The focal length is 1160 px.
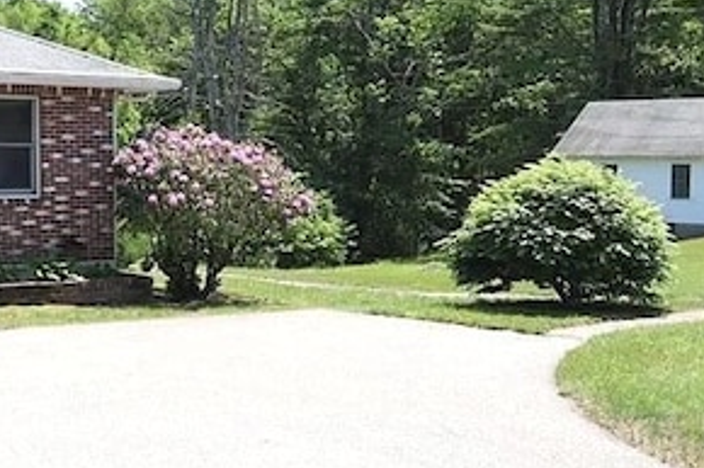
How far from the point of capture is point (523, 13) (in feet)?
140

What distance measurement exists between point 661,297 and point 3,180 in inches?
346

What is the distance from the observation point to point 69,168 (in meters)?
15.7

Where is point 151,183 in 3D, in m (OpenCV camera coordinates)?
(-2.66, -0.68, 15.19)

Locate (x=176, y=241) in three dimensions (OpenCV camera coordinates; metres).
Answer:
(-2.37, 0.10, 15.40)

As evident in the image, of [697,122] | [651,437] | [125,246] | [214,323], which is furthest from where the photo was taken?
[697,122]

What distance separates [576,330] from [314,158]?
25.8 m

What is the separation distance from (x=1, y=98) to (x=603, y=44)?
106 ft

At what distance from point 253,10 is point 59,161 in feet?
79.5

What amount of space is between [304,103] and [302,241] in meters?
9.88

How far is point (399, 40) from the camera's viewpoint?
3820 centimetres

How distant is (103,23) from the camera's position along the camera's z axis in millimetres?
57473

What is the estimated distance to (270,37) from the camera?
40139mm

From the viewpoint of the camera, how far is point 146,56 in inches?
1869

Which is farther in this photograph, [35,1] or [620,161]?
[35,1]

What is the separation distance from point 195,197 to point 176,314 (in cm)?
168

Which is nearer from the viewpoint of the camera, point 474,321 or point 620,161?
point 474,321

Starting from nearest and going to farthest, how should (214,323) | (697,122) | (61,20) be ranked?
1. (214,323)
2. (697,122)
3. (61,20)

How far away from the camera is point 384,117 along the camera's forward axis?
37597mm

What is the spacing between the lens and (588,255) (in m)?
14.4

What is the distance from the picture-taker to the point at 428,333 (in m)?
12.6

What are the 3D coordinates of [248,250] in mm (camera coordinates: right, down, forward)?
(-1434, 235, 15957)

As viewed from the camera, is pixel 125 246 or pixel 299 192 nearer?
pixel 299 192
